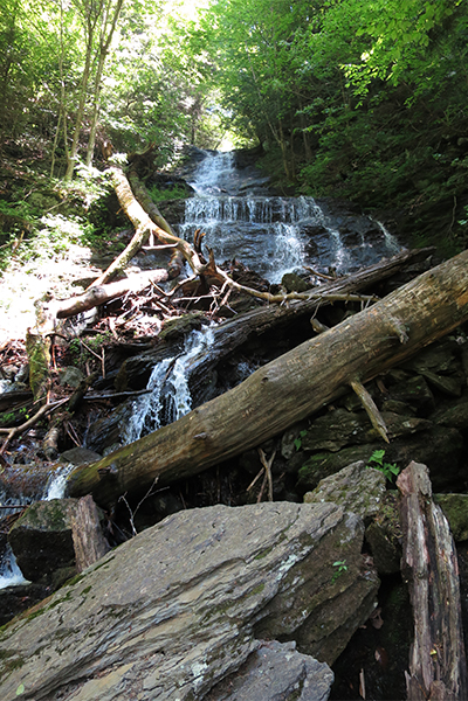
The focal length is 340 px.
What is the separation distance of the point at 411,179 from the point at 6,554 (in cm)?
1262

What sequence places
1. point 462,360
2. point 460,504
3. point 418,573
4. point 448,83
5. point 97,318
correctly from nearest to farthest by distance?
point 418,573 < point 460,504 < point 462,360 < point 97,318 < point 448,83

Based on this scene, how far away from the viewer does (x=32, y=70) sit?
995cm

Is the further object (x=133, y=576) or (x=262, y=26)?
(x=262, y=26)

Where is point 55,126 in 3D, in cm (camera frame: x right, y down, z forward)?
(-649, -815, 1245)

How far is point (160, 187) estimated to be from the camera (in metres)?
15.8

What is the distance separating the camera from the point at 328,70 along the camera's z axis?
39.3 ft

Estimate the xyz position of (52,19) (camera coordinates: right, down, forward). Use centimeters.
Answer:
(-540, -985, 1016)

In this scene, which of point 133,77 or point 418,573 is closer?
point 418,573

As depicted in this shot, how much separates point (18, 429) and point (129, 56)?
14751 millimetres

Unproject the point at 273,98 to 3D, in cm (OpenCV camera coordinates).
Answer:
(183, -1178, 1598)

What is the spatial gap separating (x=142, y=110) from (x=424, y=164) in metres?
10.7

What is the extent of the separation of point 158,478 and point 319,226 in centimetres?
1012

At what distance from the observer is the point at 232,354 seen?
5.59 meters

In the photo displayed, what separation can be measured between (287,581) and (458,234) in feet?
26.5

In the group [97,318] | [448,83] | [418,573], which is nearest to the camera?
[418,573]

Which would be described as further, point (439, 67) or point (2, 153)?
point (2, 153)

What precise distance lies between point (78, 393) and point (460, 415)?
4911mm

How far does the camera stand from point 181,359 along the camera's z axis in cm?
561

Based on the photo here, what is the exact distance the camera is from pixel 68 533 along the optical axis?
3266mm

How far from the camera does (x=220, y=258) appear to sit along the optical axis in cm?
1087

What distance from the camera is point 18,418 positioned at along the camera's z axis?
5.31m

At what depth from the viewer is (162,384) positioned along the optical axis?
521 cm
